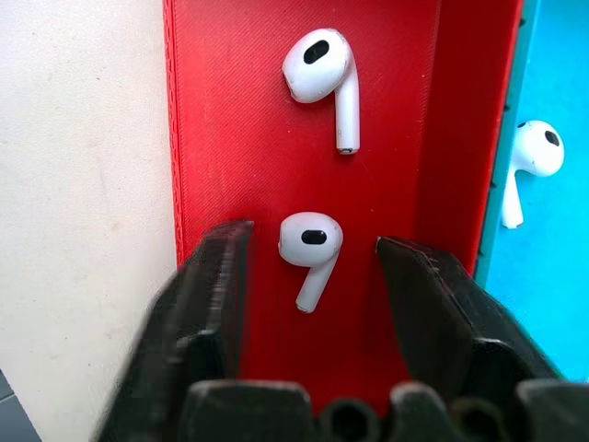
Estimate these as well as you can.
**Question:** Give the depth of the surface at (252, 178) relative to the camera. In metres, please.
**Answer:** 0.102 m

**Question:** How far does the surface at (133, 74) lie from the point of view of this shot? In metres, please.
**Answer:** 0.095 m

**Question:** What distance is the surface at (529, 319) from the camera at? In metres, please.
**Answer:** 0.125 m

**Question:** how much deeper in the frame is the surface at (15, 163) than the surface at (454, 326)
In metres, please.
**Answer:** 0.033 m

